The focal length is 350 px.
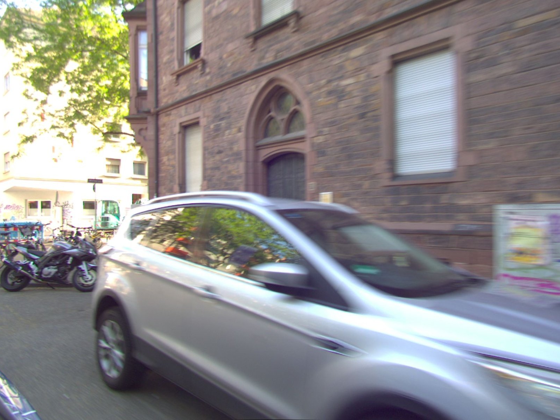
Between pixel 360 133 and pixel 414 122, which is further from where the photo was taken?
pixel 360 133

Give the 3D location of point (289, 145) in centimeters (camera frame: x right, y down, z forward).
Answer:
(23, -141, 787)

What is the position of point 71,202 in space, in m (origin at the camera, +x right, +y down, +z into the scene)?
(-14.96, -0.54, 25.00)

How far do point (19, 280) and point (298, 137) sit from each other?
6.67 m

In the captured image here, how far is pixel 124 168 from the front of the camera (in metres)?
27.5

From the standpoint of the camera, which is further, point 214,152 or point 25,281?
point 214,152

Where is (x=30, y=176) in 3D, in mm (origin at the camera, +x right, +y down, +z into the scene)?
(-16708, -2189, 23315)

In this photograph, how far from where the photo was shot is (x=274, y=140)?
799cm

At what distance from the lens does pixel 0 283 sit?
712 cm

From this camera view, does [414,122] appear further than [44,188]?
No

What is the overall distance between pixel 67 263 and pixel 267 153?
4.88 m

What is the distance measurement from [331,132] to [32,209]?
2641 cm

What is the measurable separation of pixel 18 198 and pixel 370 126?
1088 inches

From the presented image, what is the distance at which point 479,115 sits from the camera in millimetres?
5120

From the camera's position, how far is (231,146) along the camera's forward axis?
8.67 meters

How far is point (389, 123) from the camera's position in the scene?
6036 millimetres

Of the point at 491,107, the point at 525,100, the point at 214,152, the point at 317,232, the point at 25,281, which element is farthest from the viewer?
the point at 214,152

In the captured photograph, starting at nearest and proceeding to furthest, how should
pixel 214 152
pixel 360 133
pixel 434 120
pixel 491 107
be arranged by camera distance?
pixel 491 107 < pixel 434 120 < pixel 360 133 < pixel 214 152

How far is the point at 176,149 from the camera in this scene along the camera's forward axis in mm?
10295

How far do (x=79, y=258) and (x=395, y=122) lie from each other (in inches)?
267

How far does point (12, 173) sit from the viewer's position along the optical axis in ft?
75.5

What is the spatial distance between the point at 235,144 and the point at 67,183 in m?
21.4

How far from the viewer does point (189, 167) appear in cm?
1021
